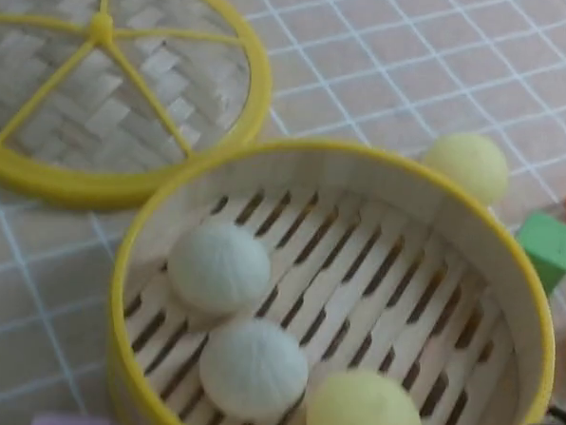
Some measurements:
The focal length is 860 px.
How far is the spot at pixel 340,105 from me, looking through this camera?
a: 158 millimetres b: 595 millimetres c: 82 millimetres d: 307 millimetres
b: 595 millimetres
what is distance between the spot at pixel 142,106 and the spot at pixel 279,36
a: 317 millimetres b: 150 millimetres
b: 150 millimetres
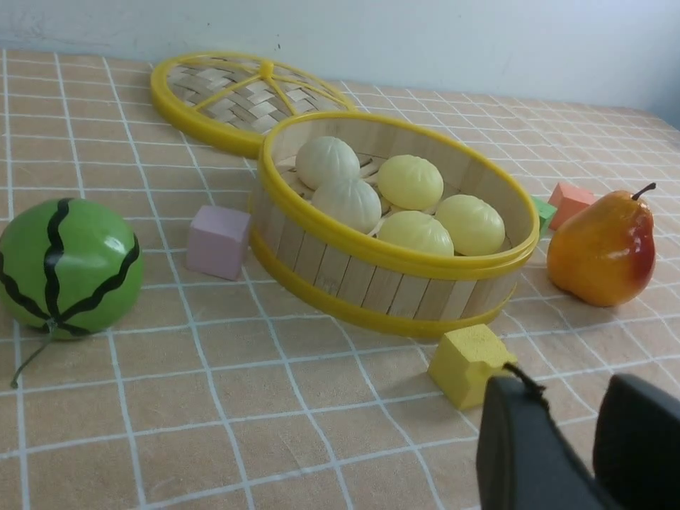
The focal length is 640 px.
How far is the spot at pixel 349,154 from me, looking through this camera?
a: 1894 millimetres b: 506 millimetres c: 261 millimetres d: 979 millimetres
b: 506 millimetres
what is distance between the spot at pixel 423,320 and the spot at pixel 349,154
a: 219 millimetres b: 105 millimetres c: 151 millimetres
c: 151 millimetres
